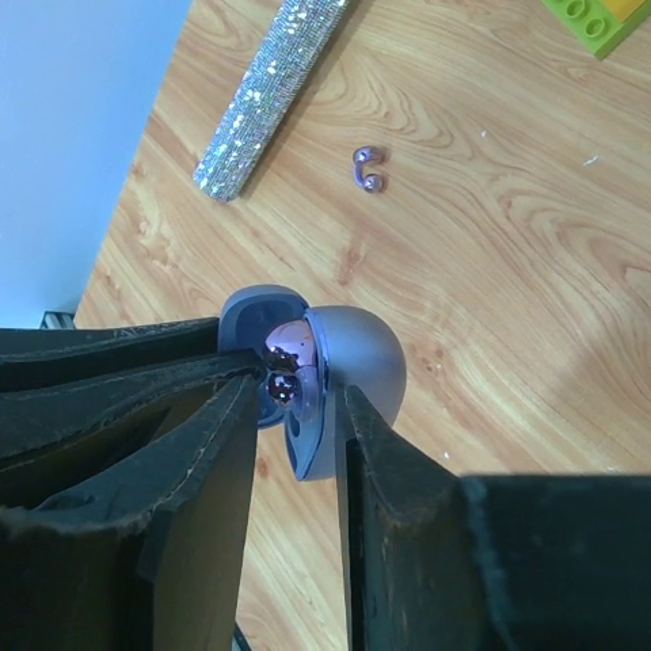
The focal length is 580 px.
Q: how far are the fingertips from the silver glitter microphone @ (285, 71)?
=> 320 millimetres
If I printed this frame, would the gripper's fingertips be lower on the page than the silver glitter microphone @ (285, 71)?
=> yes
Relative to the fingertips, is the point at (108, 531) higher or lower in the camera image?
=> lower
